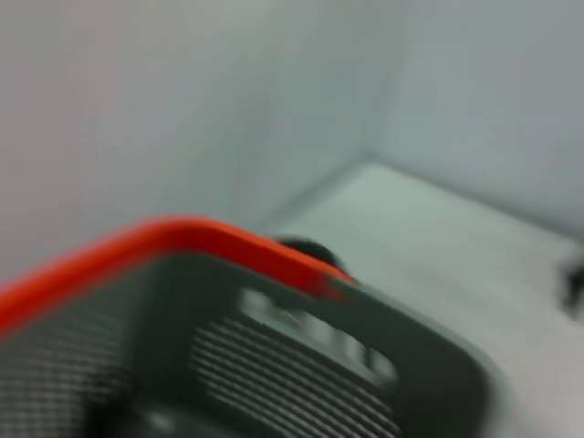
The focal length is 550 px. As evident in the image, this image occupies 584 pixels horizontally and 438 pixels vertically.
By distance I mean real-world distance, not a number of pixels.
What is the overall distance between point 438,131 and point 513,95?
0.402 feet

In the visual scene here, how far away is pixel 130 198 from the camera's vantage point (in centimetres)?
44.0

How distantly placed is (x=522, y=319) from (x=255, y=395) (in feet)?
1.24

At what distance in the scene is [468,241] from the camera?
0.79 metres

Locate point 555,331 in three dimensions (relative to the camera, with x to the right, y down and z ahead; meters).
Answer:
(0.312, 0.126, 0.651)

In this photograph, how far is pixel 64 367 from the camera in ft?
1.16

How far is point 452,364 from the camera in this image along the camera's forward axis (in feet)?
1.07

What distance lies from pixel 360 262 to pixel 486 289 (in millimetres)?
159

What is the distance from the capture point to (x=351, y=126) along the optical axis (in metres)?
0.79

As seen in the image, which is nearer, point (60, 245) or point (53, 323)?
point (53, 323)

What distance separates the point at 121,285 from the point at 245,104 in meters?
0.23

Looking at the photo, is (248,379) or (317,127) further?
(317,127)

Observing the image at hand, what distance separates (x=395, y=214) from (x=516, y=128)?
218mm

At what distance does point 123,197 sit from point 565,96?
630mm

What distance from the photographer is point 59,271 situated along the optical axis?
0.32 m

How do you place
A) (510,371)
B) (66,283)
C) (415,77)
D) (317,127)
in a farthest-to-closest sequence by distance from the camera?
(415,77), (317,127), (510,371), (66,283)

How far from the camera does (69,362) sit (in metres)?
0.35

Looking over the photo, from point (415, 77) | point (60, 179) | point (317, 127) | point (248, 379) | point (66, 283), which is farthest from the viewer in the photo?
point (415, 77)

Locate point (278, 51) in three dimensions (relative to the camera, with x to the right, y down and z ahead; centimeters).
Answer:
(-0.7, -16.2, 52.5)

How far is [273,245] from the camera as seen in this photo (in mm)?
377

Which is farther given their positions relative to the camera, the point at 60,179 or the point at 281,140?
the point at 281,140

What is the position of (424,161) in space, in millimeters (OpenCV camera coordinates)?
(228, -101, 919)

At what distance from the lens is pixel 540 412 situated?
544 mm
